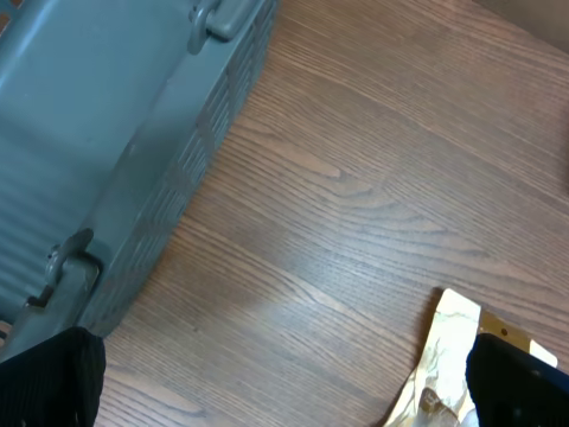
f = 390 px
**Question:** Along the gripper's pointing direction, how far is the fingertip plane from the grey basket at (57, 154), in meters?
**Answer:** approximately 0.303 meters

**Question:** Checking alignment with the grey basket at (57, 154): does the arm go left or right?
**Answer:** left

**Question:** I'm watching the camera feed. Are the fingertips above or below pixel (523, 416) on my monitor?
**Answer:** above

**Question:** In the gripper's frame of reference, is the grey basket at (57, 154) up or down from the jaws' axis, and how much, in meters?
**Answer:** 0.044 meters down

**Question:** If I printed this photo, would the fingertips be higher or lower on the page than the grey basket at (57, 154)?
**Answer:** lower

